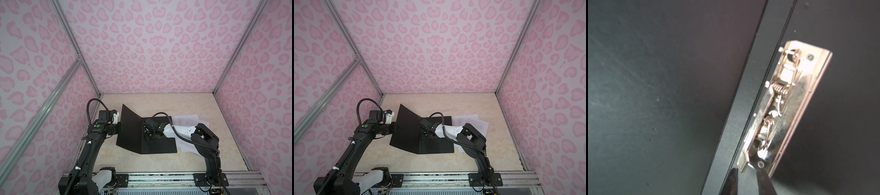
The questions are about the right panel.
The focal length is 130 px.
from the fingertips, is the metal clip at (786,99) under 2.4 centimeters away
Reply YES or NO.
NO.
